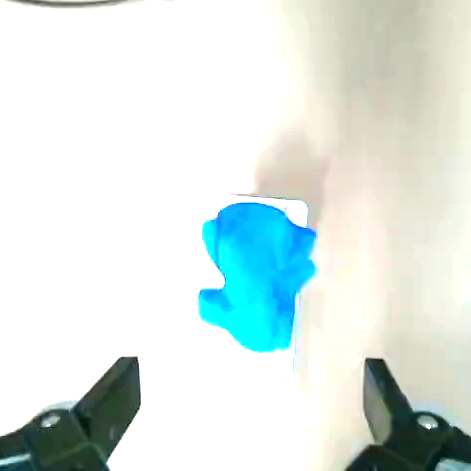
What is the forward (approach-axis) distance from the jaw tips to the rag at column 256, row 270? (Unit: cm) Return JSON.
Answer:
{"result_cm": 16.9}
